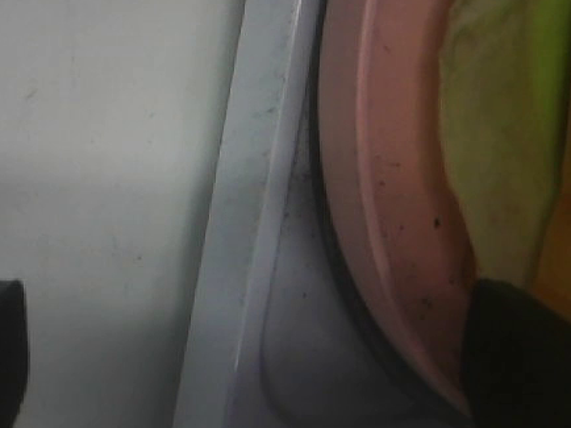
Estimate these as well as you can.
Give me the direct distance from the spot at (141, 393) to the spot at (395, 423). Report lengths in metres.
0.085 meters.
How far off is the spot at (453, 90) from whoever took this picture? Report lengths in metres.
0.186 meters.
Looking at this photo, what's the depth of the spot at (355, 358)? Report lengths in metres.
0.213 meters.
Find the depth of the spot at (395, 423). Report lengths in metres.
0.226 meters.
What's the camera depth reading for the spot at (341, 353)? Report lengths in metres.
0.210 meters.
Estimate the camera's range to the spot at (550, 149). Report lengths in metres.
0.186 meters.
